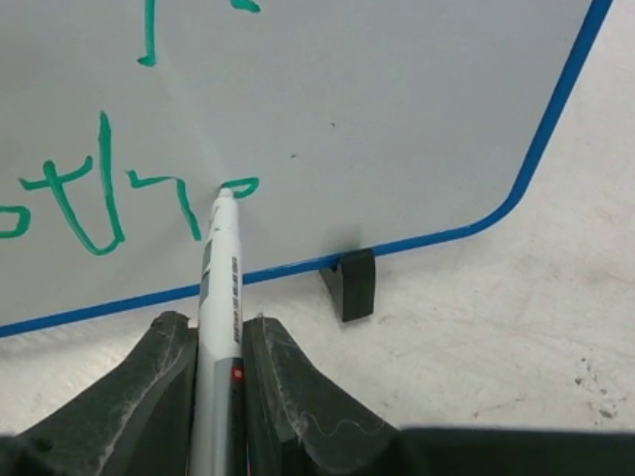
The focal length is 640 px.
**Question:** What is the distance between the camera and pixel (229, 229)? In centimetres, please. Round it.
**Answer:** Somewhere near 17 cm.

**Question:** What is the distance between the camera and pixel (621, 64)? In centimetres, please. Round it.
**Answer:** Somewhere near 33 cm.

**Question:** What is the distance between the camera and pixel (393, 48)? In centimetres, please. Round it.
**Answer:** Somewhere near 17 cm.

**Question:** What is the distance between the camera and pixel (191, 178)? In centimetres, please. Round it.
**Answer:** Somewhere near 18 cm.

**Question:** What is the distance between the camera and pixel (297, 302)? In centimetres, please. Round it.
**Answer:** Somewhere near 25 cm.

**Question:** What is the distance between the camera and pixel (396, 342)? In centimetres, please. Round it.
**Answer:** Somewhere near 25 cm.

